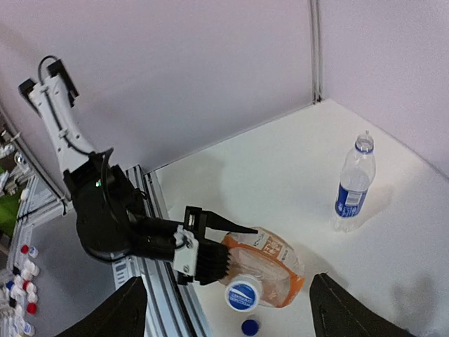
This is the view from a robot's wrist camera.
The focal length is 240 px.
Q1. Would turning the camera right swing it away from or toward the blue-labelled bottle located at column 358, row 173?
A1. toward

Q2. Starting at the blue-labelled bottle located at column 358, row 173 and applying the offset to the white cap located at column 243, row 291 twice, on which side of the white cap located at column 243, row 291 do you land, left or right?
A2. left

Q3. Would a stick that only spans the distance from the camera to the white cap located at column 243, row 291 be long enough to touch the round blue screw cap located at column 250, row 326 from the camera?
A3. no

